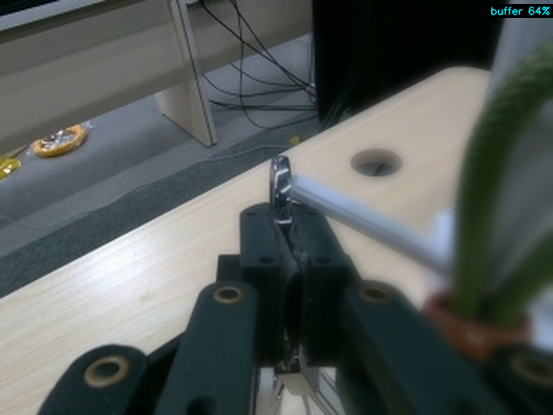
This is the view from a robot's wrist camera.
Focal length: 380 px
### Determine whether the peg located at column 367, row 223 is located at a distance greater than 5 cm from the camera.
Yes.

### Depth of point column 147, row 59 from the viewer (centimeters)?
137.1 cm.

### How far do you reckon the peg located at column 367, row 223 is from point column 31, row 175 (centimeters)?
202.2 cm.

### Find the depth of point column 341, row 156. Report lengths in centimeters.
39.8 cm.

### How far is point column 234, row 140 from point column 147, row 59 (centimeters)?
52.8 cm.

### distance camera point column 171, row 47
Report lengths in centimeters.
140.8 cm.

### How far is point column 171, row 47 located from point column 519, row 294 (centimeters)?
153.7 cm.

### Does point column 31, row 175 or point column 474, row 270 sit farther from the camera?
Point column 31, row 175.

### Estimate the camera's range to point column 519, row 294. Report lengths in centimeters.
8.1 cm.

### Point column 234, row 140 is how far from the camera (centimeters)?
174.3 cm.

